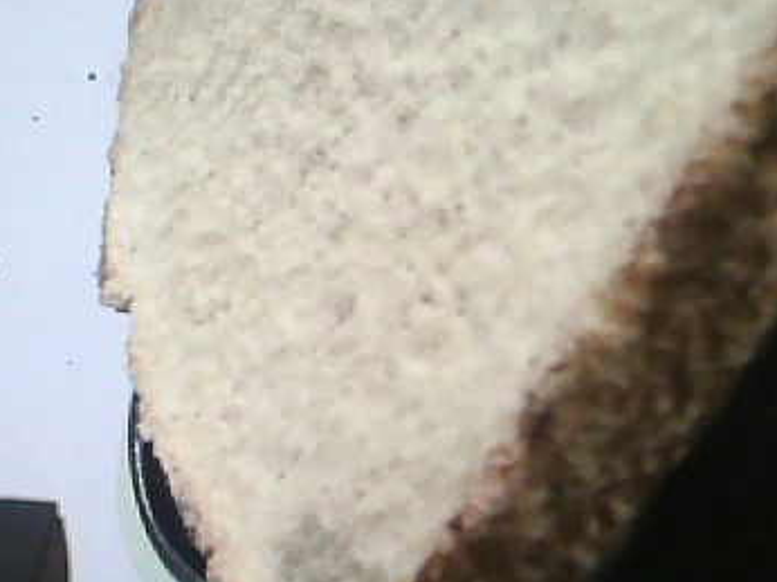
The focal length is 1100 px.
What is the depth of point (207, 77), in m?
0.14
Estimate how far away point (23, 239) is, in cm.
40.7
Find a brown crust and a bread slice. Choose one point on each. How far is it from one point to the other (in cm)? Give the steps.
Brown crust: pixel (712, 275), depth ≈ 7.5 cm
Bread slice: pixel (497, 135), depth ≈ 9.3 cm
Difference in the image plane ≈ 1.7 cm
Depth difference = 9.3 − 7.5 = 1.8 cm
Distance = √(difference in the image plane² + depth difference²) = √(1.7² + 1.8²) = 2.5 cm
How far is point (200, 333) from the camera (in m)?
0.12
